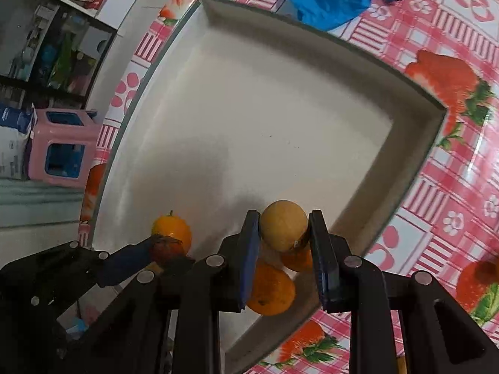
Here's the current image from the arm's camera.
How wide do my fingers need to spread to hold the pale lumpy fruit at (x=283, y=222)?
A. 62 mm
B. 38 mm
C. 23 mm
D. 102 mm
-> C.
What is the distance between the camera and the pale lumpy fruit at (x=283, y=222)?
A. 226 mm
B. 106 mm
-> B.
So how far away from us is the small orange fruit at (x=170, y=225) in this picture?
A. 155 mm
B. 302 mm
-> A.
